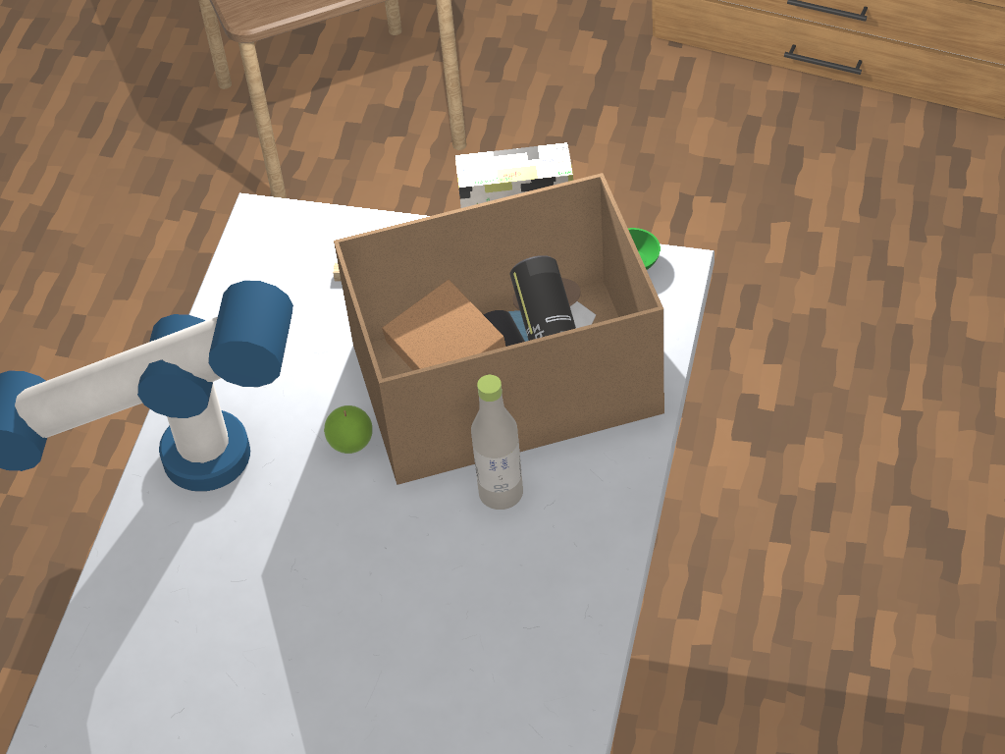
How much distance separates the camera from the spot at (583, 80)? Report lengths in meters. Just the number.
4.2
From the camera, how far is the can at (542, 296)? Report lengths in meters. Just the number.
2.7
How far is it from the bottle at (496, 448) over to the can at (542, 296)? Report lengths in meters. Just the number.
0.2
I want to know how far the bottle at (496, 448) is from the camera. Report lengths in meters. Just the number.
2.6
